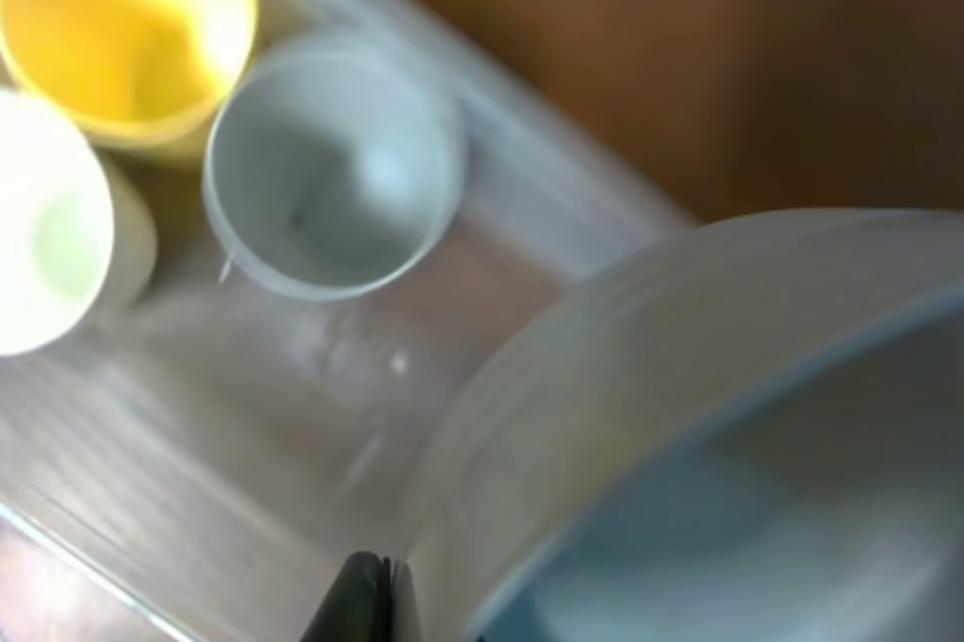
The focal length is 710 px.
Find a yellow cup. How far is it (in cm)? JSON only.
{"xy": [123, 31], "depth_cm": 24.7}
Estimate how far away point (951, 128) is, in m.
0.30
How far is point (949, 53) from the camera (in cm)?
29.6
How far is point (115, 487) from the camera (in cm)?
30.2
